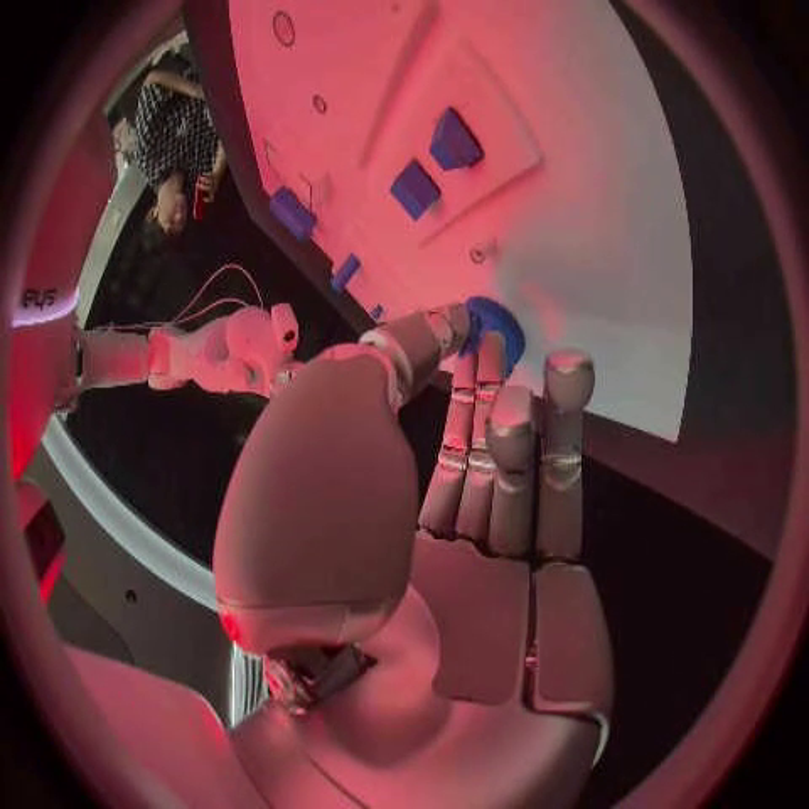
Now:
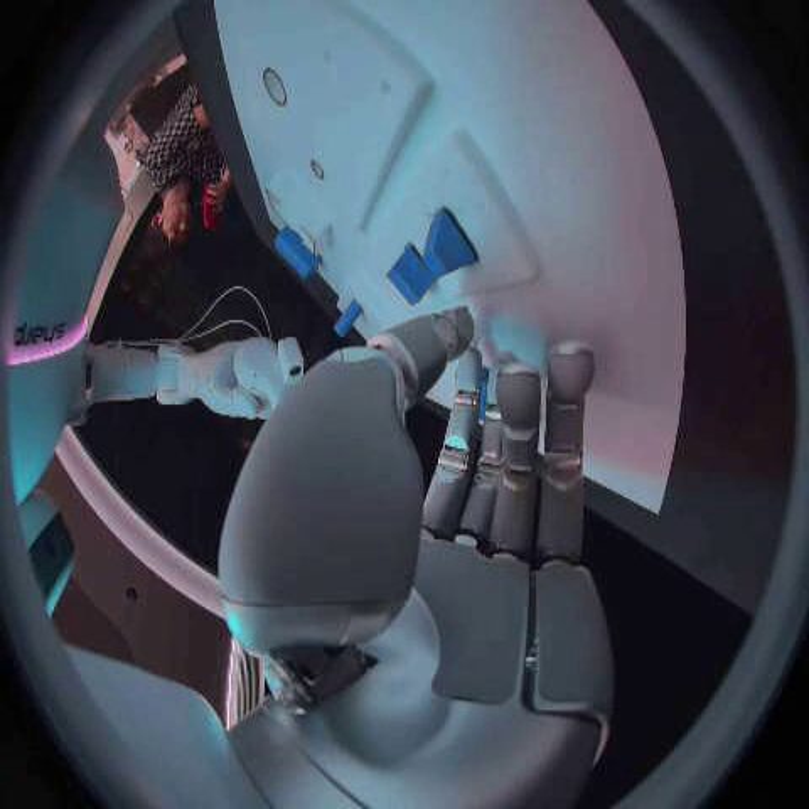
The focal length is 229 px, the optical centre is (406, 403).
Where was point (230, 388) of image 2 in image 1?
[222, 361]
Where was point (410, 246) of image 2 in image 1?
[413, 161]
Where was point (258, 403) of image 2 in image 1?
[251, 375]
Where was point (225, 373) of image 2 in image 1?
[216, 345]
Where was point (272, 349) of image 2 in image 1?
[265, 316]
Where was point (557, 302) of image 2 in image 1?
[563, 193]
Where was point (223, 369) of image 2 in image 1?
[215, 342]
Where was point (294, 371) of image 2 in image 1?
[288, 336]
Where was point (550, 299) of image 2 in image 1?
[556, 190]
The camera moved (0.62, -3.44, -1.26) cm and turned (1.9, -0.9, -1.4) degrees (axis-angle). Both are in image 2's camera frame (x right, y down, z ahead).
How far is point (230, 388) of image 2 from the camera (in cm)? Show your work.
Same point in image 1: (222, 361)
Lens distortion: too large to triangulate
Estimated depth ≈ 30.9 cm
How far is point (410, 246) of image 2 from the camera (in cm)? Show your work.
Same point in image 1: (413, 161)
Lens distortion: too large to triangulate
Estimated depth ≈ 11.5 cm
